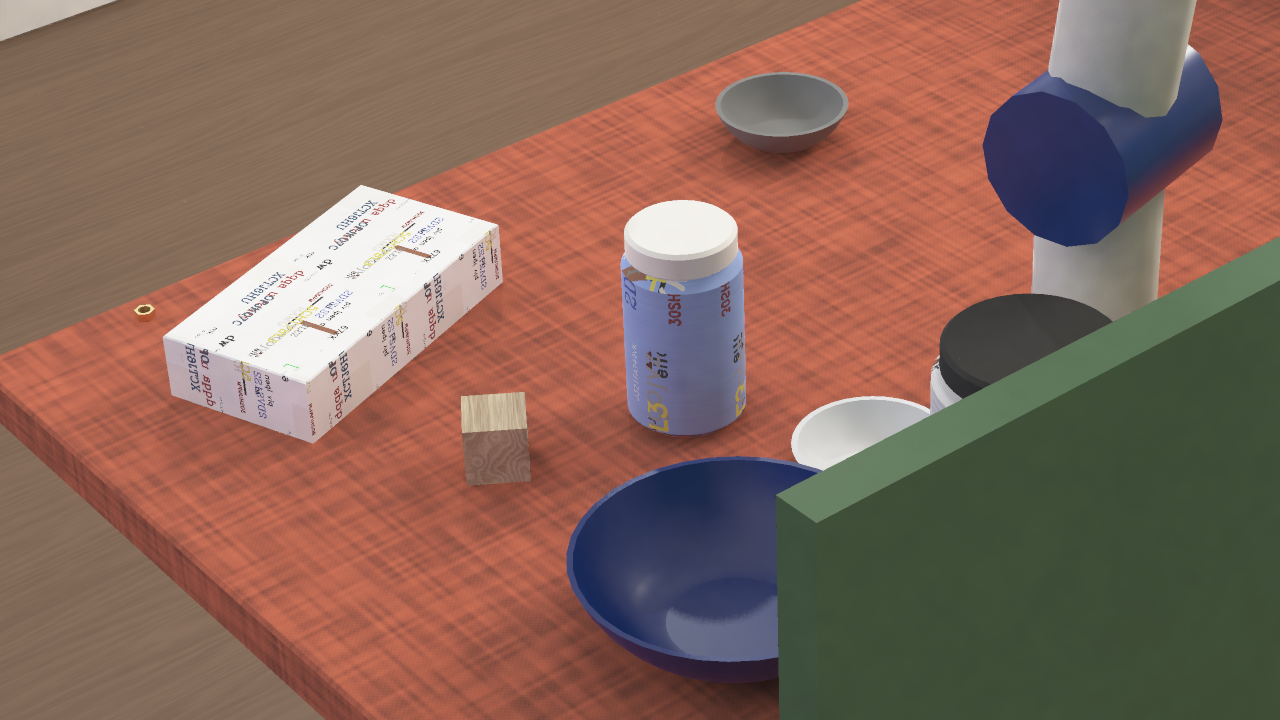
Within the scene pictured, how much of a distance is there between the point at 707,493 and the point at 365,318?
0.229 meters

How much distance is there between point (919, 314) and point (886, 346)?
0.117ft

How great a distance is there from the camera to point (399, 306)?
1.528 m

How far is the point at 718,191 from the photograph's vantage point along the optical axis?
5.533 feet

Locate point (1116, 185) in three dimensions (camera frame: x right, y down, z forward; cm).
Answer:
(21.5, -7.9, 133.1)

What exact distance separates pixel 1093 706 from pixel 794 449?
37.5 centimetres

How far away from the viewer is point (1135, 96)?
4.364ft

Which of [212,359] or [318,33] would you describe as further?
[318,33]

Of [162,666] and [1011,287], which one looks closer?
[1011,287]

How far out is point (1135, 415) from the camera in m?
1.022

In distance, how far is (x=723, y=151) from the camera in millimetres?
1724

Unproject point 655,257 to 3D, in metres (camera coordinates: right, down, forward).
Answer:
(0.007, -0.050, 1.425)

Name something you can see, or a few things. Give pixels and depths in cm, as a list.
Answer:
- box [333,312]: 152.5 cm
- bowl [781,110]: 175.1 cm

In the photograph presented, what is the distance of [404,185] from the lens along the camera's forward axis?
9.789 feet

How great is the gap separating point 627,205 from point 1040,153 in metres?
0.378

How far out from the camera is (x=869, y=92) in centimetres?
177.7

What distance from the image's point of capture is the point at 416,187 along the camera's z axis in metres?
1.704

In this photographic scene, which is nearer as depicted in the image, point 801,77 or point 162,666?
point 801,77
